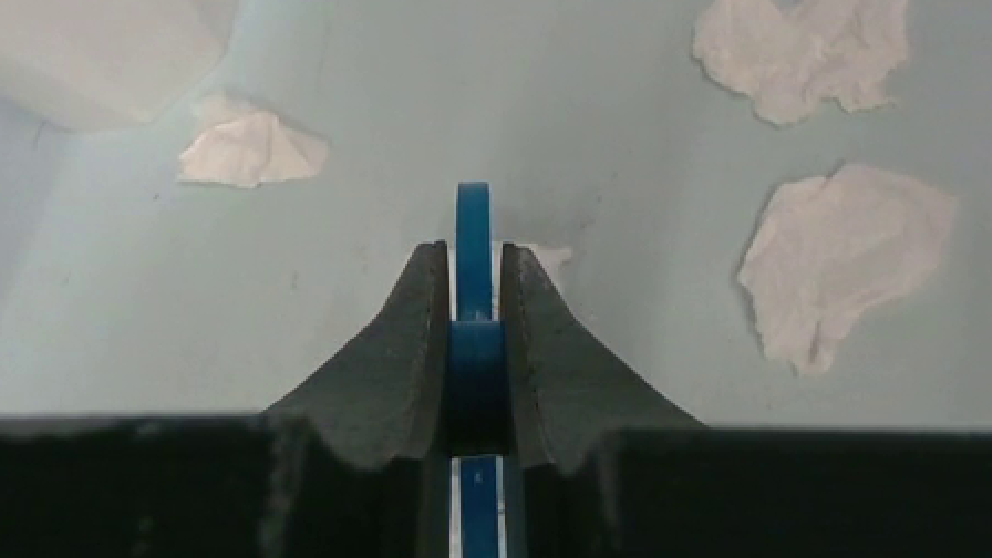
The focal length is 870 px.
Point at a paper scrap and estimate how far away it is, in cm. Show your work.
Location: (846, 240)
Edge pixels: (756, 234), (904, 294)
Size in the image = √((904 - 756)² + (294 - 234)²) = 160 px
Physical size ≈ 6.5 cm
Distance from the camera = focal length · physical size / size in the image = 870 · 6.5 / 160 = 35.3 cm
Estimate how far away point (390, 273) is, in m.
0.444
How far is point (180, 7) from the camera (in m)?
0.505
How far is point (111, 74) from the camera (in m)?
0.498
